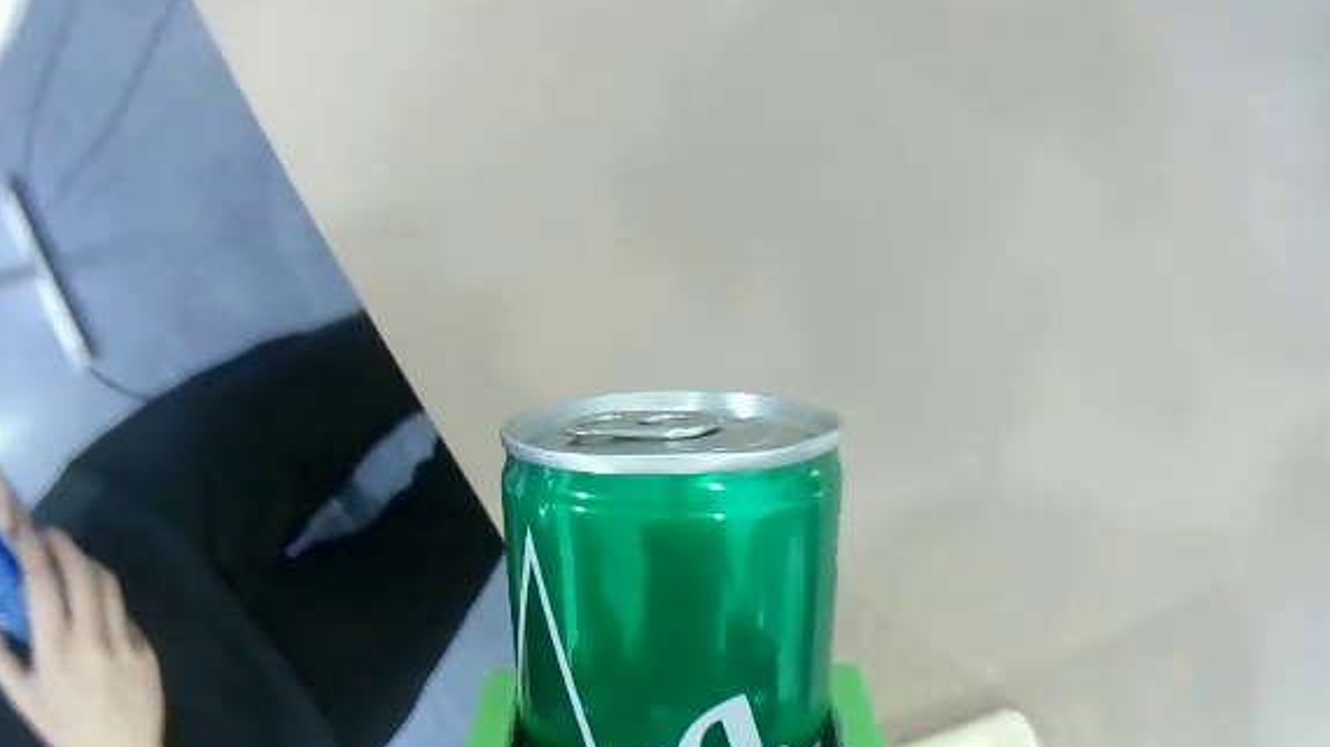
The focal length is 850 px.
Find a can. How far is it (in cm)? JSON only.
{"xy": [673, 519], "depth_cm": 10.5}
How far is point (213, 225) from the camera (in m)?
1.460
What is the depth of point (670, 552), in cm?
10.6
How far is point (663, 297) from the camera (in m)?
0.423
